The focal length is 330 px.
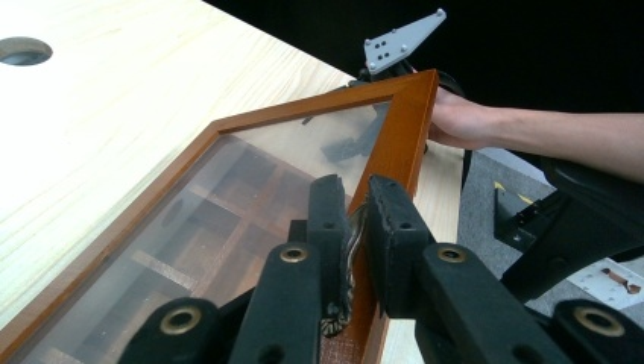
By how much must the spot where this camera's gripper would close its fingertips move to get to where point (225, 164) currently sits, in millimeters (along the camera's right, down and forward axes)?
(-90, -22, 161)

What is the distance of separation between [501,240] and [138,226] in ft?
4.976

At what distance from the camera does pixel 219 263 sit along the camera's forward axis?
21.5cm

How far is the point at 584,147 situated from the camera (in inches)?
13.97

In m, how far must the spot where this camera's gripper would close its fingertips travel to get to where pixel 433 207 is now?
0.321

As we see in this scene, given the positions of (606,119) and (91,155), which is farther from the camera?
(606,119)

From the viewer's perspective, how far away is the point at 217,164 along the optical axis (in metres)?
0.278

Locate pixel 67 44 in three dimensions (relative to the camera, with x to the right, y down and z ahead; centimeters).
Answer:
(-29.3, -15.9, 37.6)

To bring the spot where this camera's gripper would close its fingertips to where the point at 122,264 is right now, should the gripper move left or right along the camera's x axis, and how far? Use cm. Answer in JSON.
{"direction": "left", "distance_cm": 14.1}

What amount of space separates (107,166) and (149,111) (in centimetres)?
8.3

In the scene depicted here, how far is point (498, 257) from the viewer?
1366 millimetres

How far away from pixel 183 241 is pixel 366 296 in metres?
0.177

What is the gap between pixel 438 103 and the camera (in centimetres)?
35.9

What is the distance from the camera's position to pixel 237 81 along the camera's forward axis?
0.433 meters

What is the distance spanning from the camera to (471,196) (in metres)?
1.539

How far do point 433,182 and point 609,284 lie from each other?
4.498 feet

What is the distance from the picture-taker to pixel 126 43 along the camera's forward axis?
409 millimetres

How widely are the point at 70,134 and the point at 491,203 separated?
1626 mm

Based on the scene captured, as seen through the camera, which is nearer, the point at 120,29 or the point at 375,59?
the point at 375,59

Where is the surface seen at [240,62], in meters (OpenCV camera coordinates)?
(-0.114, -0.167, 0.458)

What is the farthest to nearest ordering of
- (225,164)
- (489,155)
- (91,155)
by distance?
(489,155) > (91,155) > (225,164)

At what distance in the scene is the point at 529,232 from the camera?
1448 mm

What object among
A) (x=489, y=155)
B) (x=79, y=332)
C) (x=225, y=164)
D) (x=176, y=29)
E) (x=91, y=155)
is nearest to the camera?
(x=79, y=332)

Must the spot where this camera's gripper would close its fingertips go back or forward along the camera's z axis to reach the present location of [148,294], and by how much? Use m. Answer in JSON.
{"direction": "forward", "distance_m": 0.091}

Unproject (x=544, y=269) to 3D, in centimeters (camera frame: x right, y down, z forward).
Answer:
(33.0, 12.9, 48.5)

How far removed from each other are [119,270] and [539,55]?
794 mm

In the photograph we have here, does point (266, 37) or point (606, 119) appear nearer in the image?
point (606, 119)
